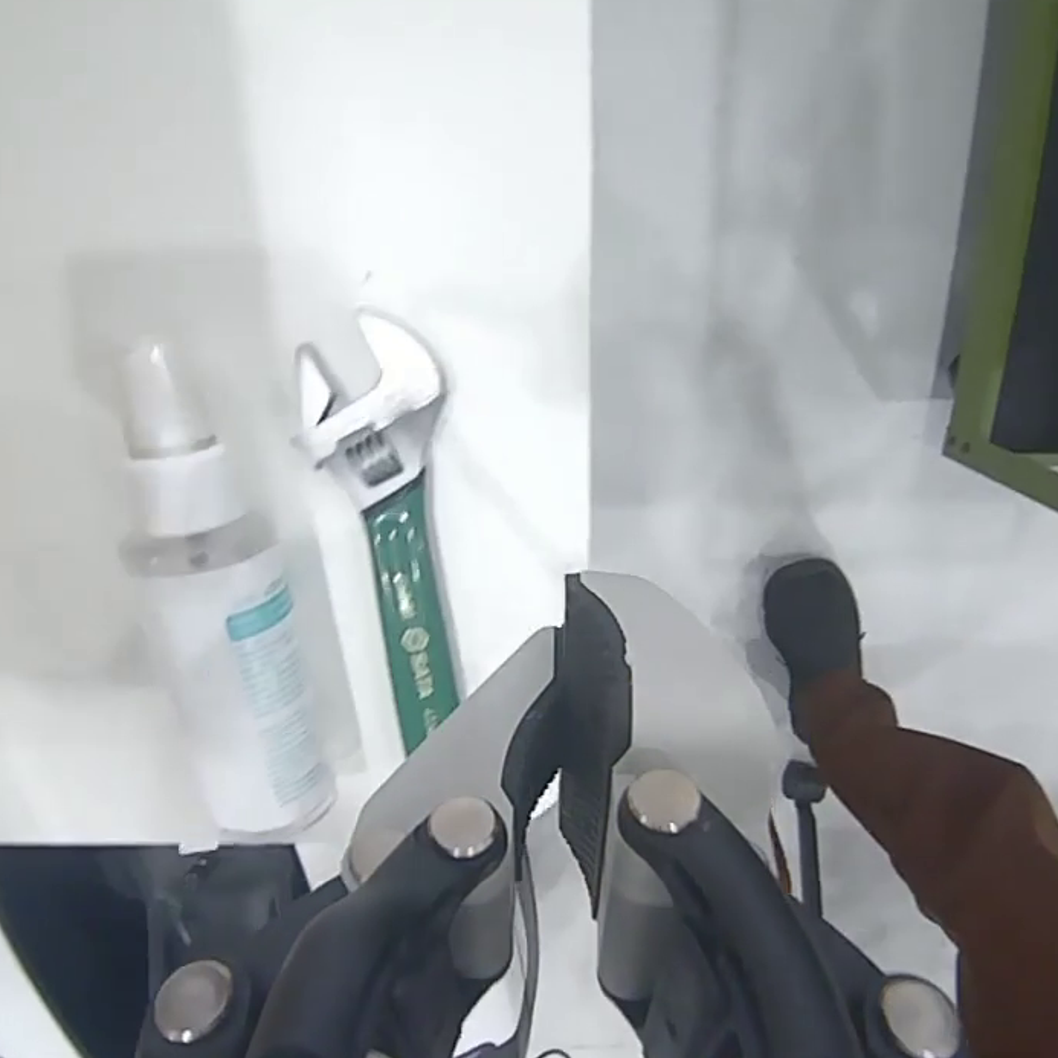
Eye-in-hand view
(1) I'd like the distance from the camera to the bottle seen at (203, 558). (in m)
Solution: 0.183 metres
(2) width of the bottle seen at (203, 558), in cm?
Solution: 3.5 centimetres
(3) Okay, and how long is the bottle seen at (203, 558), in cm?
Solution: 13.7 centimetres
